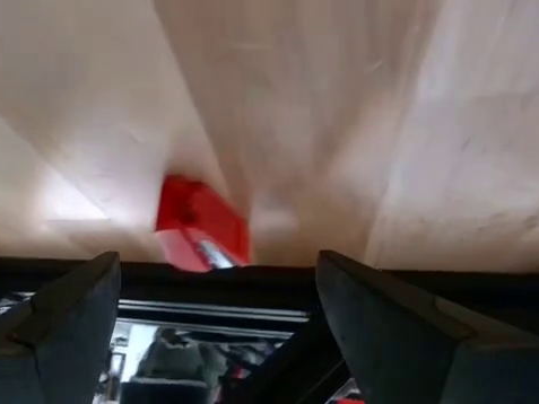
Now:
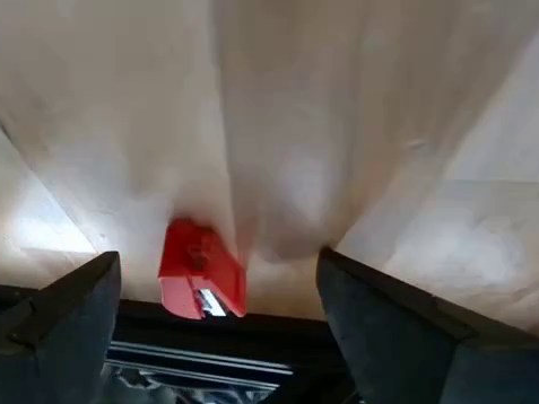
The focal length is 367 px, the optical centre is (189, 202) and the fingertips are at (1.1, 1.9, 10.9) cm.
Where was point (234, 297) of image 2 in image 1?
[235, 247]
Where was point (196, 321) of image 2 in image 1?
[203, 274]
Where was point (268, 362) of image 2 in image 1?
[285, 311]
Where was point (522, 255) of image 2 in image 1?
[523, 178]
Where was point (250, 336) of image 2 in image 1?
[263, 286]
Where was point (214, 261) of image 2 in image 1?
[208, 213]
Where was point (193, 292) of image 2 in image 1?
[193, 245]
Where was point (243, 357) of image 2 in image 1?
[260, 307]
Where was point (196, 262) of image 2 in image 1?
[192, 216]
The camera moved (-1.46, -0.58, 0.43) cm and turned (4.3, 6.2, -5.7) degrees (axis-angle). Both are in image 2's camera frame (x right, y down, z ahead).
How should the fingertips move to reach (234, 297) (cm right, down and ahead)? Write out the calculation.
Same point in image 1: (235, 247)
Lens distortion: small
With the camera's turn undone = (235, 247) rotated by (-4.3, -6.2, 5.7) degrees = (189, 277)
Parallax in x = 189 - 234 = -45 px
Pixels from centre = 189 - 189 = 0 px
Depth = (focal length * move right - pixels from centre * move ahead) / parallax = (367 * (-1.46) - 0 * 0.43) / (-45) = (-535.82 - 0) / (-45) = -535.82 / (-45) = 11.9 cm
Right of the camera = (x - centre x) * depth / focal length = (234 - 189) * 11.9 / 367 = 1.5 cm
Down from the camera = (y - centre y) * depth / focal length = (297 - 202) * 11.9 / 367 = 3.1 cm
From the fingertips = (right, down, depth) - fingertips = (1.5, 3.1, 11.9) - (1.1, 1.9, 10.9) = (0.4, 1.2, 1.0) cm
Between the fingers? maybe
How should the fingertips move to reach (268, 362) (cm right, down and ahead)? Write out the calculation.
Same point in image 1: (285, 311)
Lens distortion: small
With the camera's turn undone = (285, 311) rotated by (-4.3, -6.2, 5.7) degrees = (233, 346)
Parallax in x = 233 - 268 = -35 px
Pixels from centre = 233 - 189 = 44 px
Depth = (focal length * move right - pixels from centre * move ahead) / parallax = (367 * (-1.46) - 44 * 0.43) / (-35) = (-535.82 - 18.92) / (-35) = -554.74 / (-35) = 15.8 cm
Right of the camera = (x - centre x) * depth / focal length = (268 - 189) * 15.8 / 367 = 3.4 cm
Down from the camera = (y - centre y) * depth / focal length = (362 - 202) * 15.8 / 367 = 6.9 cm
From the fingertips = (right, down, depth) - fingertips = (3.4, 6.9, 15.8) - (1.1, 1.9, 10.9) = (2.3, 5.0, 4.9) cm
Between the fingers? no
